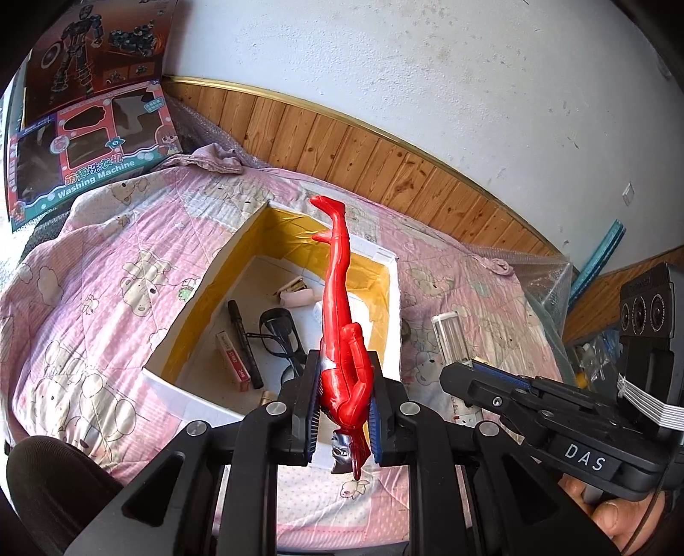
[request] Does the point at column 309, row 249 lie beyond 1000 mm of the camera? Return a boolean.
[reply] false
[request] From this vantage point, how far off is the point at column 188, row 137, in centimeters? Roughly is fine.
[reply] roughly 57 cm
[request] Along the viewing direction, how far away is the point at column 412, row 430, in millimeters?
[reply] roughly 72 mm
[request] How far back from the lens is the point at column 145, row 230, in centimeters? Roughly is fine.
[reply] roughly 39 cm
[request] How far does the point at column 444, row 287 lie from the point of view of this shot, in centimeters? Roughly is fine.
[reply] roughly 65 cm
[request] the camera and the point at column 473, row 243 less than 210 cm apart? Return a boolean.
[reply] true
